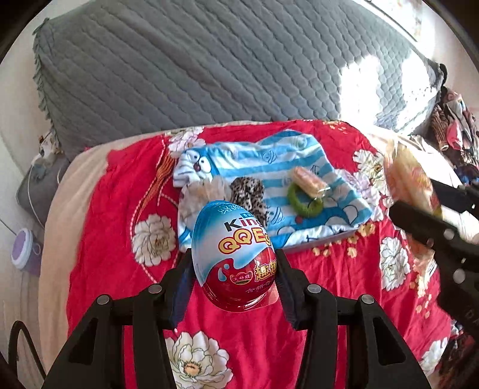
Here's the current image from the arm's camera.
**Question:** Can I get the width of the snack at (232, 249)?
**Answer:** 4.5cm

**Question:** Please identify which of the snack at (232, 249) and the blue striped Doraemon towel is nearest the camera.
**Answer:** The snack

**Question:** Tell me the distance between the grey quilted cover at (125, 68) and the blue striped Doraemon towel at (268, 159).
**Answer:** 48.4cm

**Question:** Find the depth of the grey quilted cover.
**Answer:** 34.4cm

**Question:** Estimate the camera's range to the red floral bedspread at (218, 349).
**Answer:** 21.5cm

